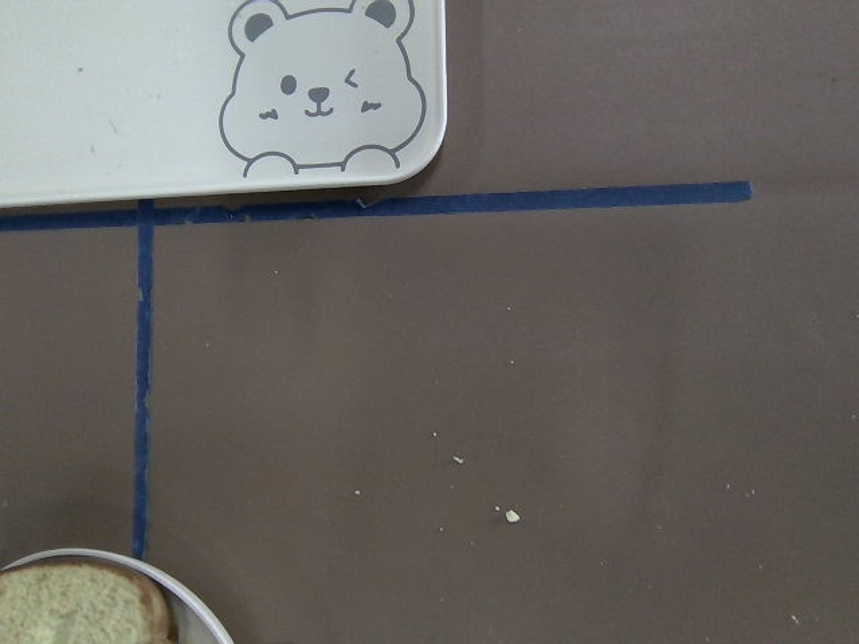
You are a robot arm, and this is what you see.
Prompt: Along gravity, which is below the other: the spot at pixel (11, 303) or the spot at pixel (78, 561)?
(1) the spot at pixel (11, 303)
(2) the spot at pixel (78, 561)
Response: (1)

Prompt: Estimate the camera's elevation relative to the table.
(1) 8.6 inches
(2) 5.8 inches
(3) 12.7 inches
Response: (3)

